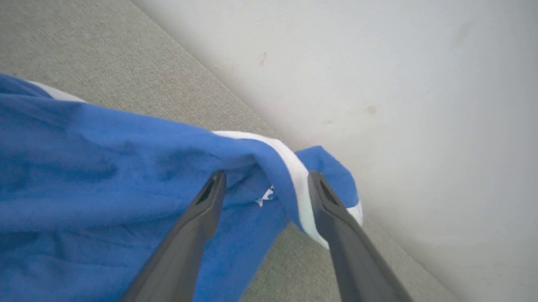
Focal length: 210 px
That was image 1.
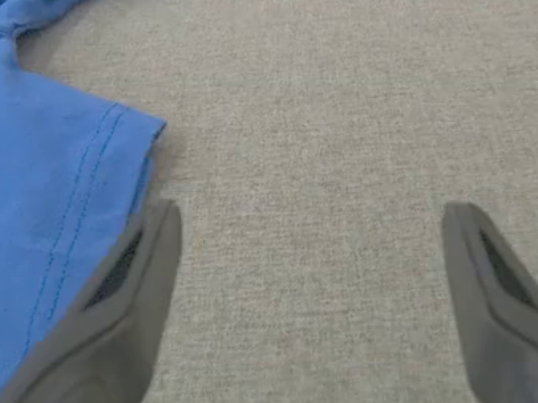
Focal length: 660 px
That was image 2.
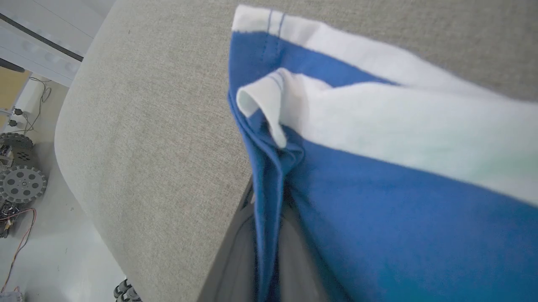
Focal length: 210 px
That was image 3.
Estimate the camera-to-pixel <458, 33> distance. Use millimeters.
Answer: 81 mm from the camera.
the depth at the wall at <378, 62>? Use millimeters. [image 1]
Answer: About 186 mm.
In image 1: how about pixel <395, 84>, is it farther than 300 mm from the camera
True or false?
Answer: False.
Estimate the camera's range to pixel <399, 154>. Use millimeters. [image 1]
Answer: Approximately 233 mm.
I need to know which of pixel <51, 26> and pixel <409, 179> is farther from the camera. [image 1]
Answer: Pixel <409, 179> is further away.
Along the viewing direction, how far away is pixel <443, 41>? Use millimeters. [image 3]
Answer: It's 84 mm away.
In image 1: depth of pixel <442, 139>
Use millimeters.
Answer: The camera is 198 mm from pixel <442, 139>.
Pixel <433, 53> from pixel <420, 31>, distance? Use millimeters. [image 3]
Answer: Roughly 14 mm in a straight line.
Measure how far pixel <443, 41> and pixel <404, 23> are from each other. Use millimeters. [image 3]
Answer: The distance is about 20 mm.
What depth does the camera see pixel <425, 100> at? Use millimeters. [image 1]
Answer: Maybe 184 mm.
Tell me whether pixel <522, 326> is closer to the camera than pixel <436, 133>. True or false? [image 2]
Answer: True.
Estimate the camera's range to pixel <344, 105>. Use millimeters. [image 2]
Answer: Its depth is about 259 mm.
